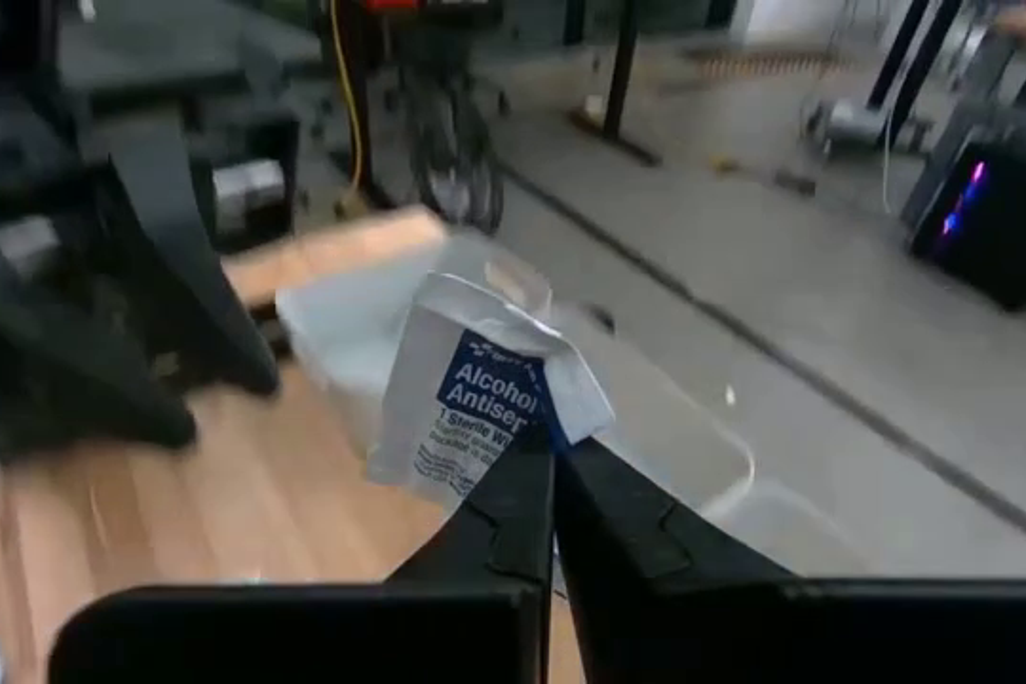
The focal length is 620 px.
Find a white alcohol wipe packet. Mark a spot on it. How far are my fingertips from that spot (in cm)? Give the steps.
Where the fingertips would meet: at (560, 447), depth ≈ 10.9 cm
White alcohol wipe packet: at (491, 373), depth ≈ 10.5 cm
Forward = object depth − fingertip depth = 10.5 − 10.9 = -0.4 cm
Right of the fingertips ≈ -1.2 cm
Down from the fingertips ≈ -1.3 cm
Distance = √(forward² + right² + down²) = √((-0.4)² + (-1.2)² + (-1.3)²) = 1.8 cm
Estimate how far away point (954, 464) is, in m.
1.636
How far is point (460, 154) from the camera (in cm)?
208.6
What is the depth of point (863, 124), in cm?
311.0
